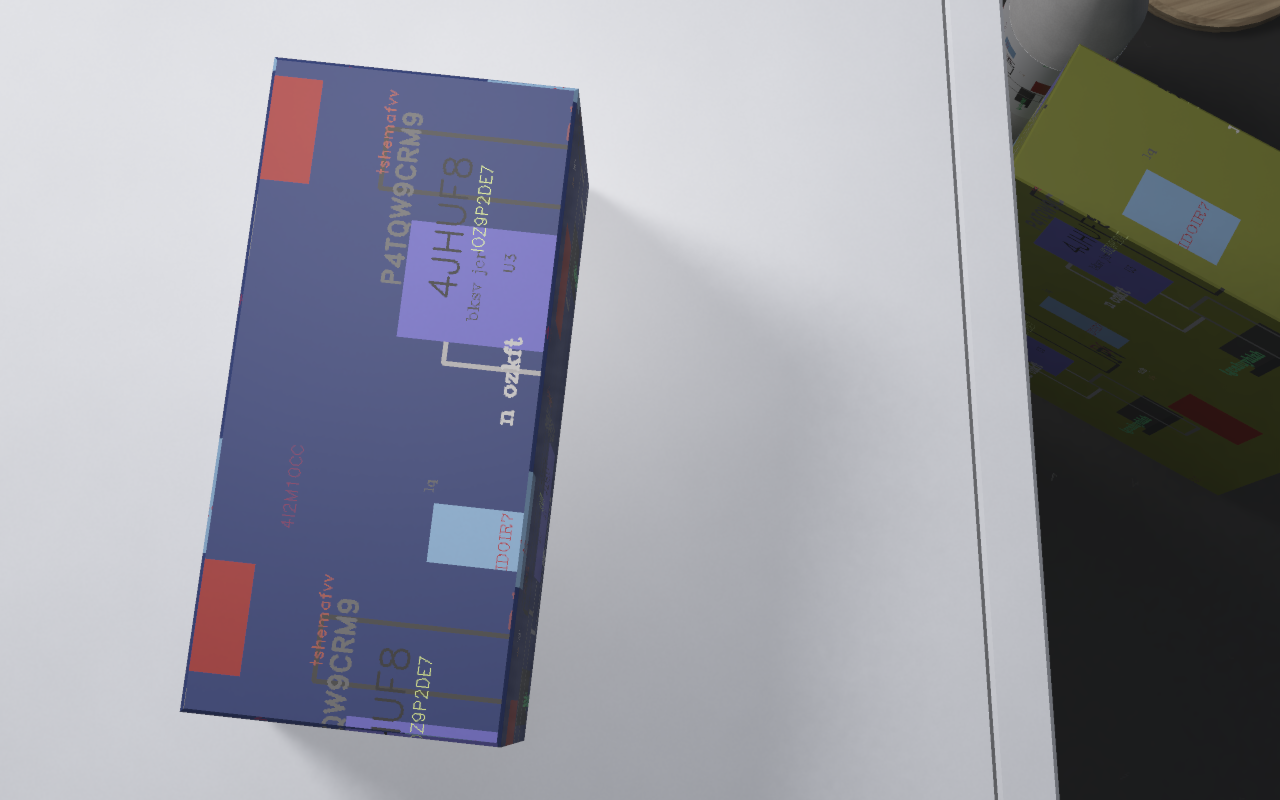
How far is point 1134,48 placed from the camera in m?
1.022

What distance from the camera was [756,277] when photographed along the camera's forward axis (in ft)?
1.498

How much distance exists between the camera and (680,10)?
1.533 feet

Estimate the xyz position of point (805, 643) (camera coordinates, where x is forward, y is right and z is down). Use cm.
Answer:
(44.3, 3.8, 5.6)

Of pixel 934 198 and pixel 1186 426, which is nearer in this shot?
pixel 934 198

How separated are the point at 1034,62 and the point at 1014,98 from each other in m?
0.053

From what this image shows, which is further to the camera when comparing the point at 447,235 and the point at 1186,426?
the point at 1186,426

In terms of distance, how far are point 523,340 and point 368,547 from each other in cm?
5.0

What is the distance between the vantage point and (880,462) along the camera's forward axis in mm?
450

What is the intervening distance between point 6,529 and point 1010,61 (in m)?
0.611

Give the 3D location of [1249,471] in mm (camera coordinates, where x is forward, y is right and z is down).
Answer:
(913, 289, 34)

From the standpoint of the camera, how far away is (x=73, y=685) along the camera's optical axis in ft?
1.450

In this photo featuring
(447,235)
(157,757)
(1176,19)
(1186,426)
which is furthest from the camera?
(1176,19)

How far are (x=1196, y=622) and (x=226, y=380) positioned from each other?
65.5 centimetres

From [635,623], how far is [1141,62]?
677 mm

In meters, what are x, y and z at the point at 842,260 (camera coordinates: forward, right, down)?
(0.457, 0.048, -0.033)

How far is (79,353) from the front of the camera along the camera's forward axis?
45.4cm

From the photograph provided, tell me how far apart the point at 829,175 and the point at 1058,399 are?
0.546 metres

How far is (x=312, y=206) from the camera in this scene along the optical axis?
38.2 centimetres

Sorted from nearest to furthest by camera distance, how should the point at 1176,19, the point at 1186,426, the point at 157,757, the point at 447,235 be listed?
the point at 447,235
the point at 157,757
the point at 1186,426
the point at 1176,19

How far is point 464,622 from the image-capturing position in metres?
0.369

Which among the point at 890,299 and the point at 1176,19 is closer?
the point at 890,299

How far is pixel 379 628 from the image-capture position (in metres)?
0.369
